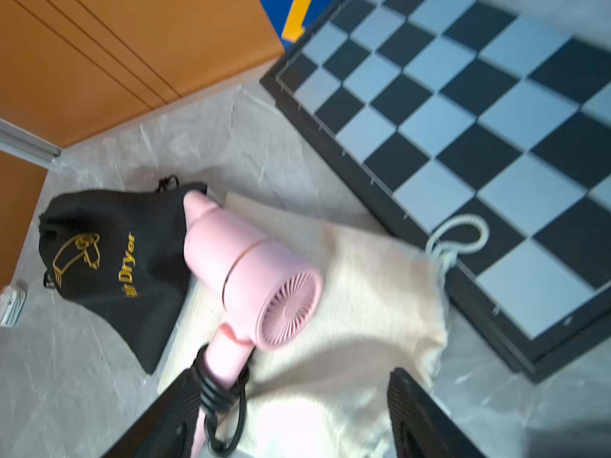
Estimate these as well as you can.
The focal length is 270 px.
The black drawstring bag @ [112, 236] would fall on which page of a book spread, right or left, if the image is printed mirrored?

right

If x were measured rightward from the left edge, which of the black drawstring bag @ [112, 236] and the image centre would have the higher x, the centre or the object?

the centre

